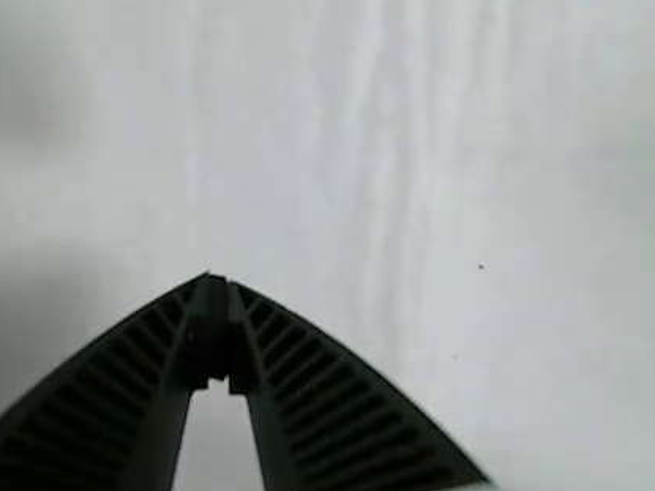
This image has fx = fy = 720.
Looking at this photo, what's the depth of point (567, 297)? 18.8 centimetres
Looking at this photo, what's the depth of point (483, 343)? 19.2 centimetres
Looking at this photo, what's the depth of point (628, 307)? 19.5 centimetres
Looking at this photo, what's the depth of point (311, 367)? 10.5 centimetres
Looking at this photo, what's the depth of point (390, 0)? 13.0 centimetres
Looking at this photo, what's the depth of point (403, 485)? 8.7 centimetres
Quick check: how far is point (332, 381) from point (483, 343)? 9.7 centimetres
